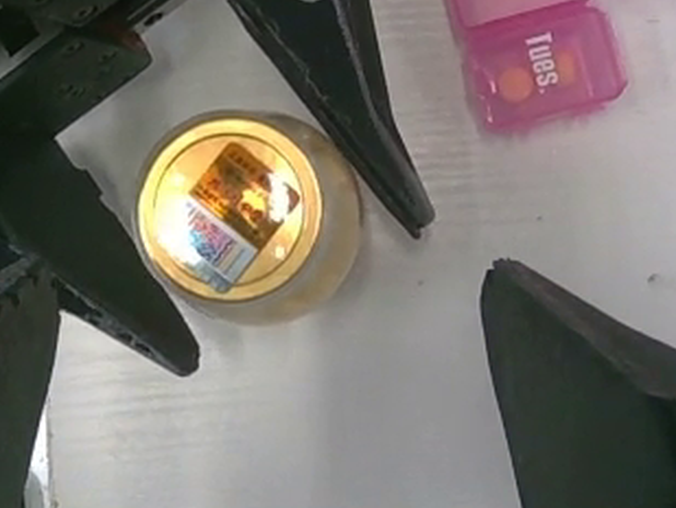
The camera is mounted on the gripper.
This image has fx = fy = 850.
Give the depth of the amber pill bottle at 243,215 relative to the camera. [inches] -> 6.5 in.
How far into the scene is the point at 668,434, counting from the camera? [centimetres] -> 8.6 cm.
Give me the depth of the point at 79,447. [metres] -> 0.263 m.
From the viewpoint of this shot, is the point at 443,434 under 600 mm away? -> Yes.
